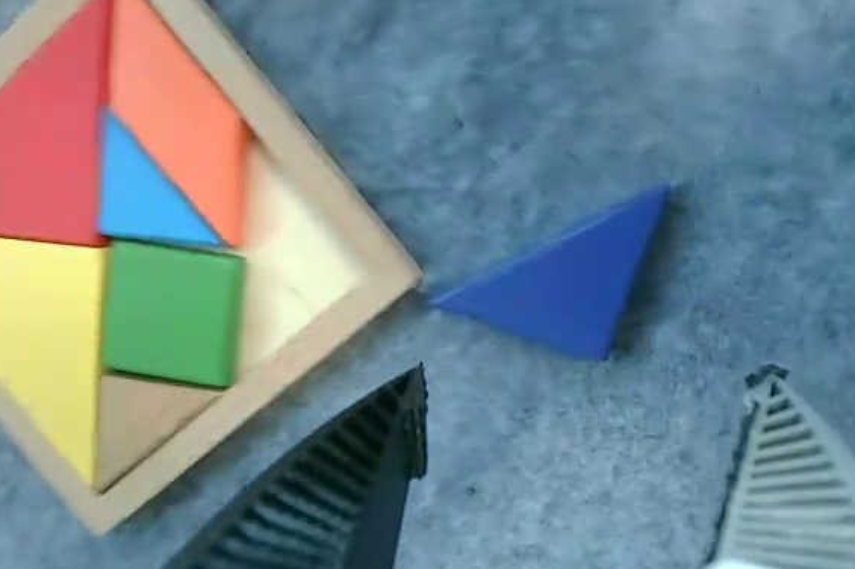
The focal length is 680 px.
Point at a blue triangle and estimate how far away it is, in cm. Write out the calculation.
Pixel: (560, 295)
Endpoints: (549, 244), (606, 356)
Size in the image = √((606 − 549)² + (356 − 244)²) = 126 px
Physical size ≈ 3.1 cm
Depth = focal length × physical size ÷ size in the image = 680 × 3.1 ÷ 126 = 16.7 cm
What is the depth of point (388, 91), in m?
0.177
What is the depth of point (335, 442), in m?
0.105
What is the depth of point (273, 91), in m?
0.176
